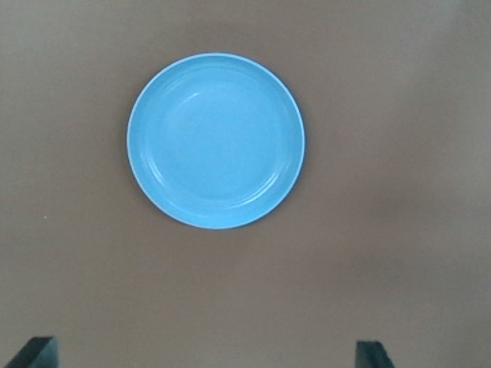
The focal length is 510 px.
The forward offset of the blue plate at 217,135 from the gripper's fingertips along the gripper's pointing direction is 43 cm.
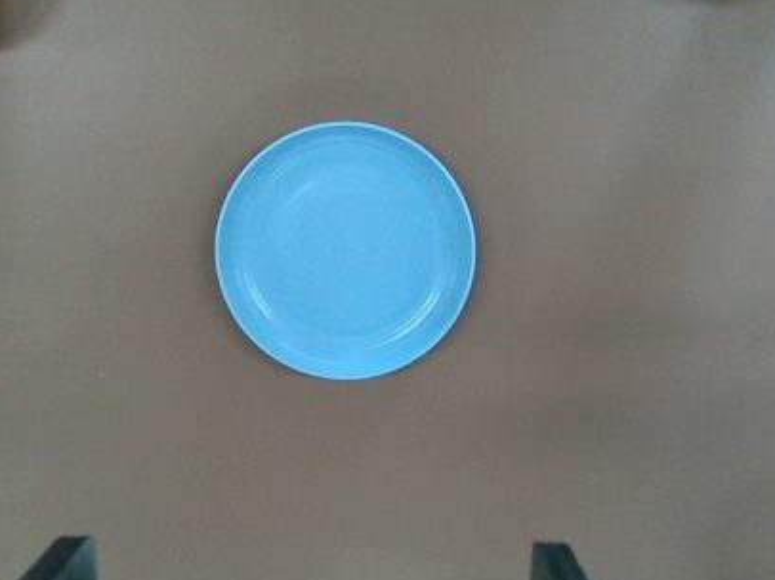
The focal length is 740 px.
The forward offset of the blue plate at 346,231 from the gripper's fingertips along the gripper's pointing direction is 43 cm.
